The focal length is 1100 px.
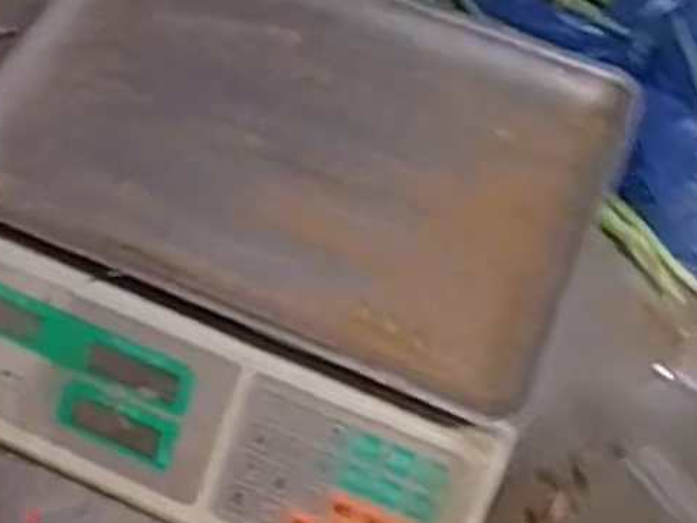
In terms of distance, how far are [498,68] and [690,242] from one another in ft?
0.608

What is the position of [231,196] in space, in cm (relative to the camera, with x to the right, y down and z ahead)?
(-6.5, -3.6, 60.3)

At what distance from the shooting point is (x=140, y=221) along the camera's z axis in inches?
22.99

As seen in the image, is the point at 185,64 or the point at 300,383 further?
the point at 185,64

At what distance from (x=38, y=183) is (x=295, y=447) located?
19.3 cm

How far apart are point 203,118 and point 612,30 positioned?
343mm

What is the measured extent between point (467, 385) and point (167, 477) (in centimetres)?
17.3

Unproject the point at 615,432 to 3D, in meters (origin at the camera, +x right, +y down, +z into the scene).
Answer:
(0.158, 0.102, 0.670)

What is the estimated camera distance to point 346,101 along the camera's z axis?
0.632 meters

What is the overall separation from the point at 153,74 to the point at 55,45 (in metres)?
0.058

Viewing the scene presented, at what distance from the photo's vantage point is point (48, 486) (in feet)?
2.048

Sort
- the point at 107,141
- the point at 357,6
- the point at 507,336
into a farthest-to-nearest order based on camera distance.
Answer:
the point at 357,6, the point at 107,141, the point at 507,336

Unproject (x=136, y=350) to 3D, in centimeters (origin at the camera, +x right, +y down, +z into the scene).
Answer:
(-11.5, 4.8, 58.5)

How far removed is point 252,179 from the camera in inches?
24.06

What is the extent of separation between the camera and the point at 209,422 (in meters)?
0.581

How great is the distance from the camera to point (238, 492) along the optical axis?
58.4cm

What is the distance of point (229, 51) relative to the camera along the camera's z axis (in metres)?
0.640

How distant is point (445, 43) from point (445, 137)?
0.069 m

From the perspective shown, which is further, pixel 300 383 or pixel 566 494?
pixel 566 494

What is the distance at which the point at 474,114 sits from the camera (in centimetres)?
63.4

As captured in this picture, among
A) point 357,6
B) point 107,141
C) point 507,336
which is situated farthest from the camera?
point 357,6

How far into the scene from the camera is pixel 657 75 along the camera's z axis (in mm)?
784
